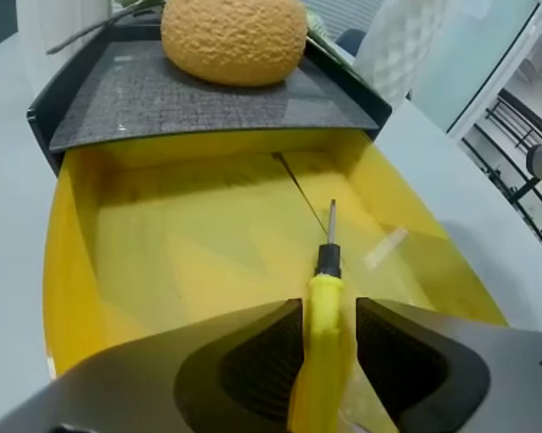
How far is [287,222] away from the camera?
147 millimetres

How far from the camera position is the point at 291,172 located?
172 millimetres

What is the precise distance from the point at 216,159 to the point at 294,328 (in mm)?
125

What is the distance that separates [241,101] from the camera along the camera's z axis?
0.393ft

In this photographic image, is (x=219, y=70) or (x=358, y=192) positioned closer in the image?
(x=219, y=70)

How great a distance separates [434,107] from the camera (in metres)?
1.29

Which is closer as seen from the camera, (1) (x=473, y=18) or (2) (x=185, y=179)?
(2) (x=185, y=179)

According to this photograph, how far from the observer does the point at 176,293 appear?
11.3 cm

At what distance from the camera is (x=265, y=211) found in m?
0.15

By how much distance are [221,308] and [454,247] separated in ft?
0.46

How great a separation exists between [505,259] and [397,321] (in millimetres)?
244

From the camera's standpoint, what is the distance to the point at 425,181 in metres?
0.22

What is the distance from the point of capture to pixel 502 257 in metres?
0.16

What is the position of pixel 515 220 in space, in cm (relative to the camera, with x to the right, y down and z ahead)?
(38.6, 1.9, 21.3)

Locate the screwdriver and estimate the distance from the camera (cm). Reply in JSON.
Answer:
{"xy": [322, 357], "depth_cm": 9.8}

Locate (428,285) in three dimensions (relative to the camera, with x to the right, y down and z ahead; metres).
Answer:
(0.107, 0.052, 0.124)

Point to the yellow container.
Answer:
(71, 253)

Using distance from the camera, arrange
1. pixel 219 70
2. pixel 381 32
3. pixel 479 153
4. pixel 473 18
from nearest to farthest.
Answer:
pixel 219 70 → pixel 381 32 → pixel 473 18 → pixel 479 153

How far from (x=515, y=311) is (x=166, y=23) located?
1.214 feet
